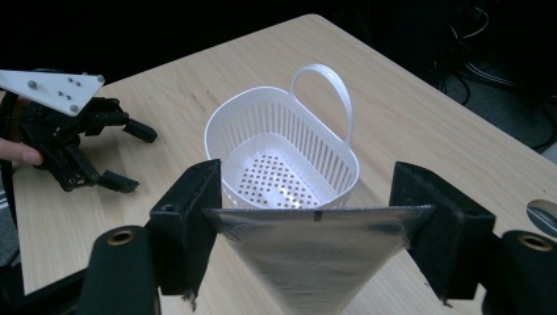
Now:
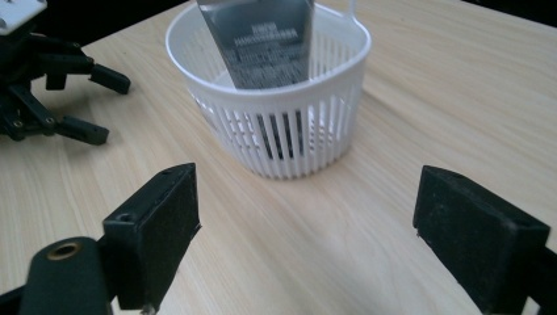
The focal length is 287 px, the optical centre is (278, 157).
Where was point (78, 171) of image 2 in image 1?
[110, 216]
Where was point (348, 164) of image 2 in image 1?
hidden
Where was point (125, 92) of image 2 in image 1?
[151, 141]
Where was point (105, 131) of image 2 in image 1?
[136, 184]
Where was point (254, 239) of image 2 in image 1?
[255, 298]
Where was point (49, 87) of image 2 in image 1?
[87, 133]
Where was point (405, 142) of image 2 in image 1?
hidden
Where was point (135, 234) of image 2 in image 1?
on the gripper
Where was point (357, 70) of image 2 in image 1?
[347, 193]
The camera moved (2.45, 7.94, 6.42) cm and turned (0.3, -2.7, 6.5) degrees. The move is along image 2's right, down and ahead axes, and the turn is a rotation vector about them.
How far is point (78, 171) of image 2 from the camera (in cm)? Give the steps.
In image 1: (110, 216)
Lens distortion: small
With the camera's turn undone = (110, 216) rotated by (-0.3, 2.7, -6.5) degrees = (135, 234)
Shift in y = 234 - 171 = 63 px
Pixels from centre = 234 - 157 = 77 px
Depth = (focal length * move down - pixels from centre * move ahead) / shift = (287 * 7.94 - 77 * 6.42) / 63 = (2278.78 - 494.34) / 63 = 1784.44 / 63 = 28.3 cm
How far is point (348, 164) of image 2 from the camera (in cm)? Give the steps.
In image 1: hidden, so can't triangulate
Depth: about 24.6 cm
